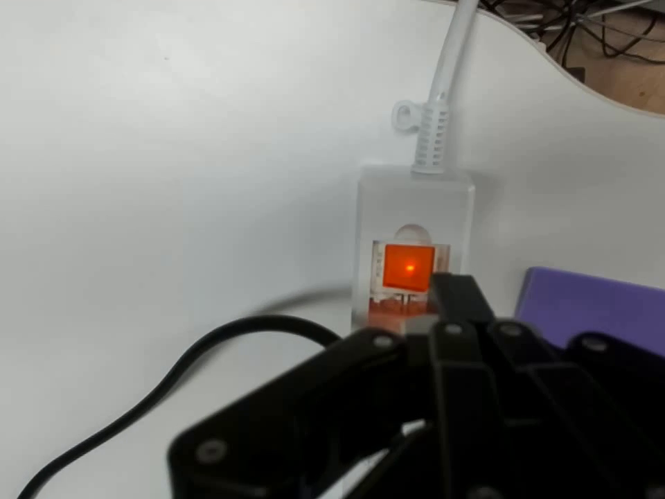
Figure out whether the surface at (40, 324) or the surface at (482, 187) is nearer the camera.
the surface at (482, 187)
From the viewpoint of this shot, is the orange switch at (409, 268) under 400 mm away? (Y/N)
Y
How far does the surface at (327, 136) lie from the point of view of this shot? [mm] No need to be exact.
241 mm
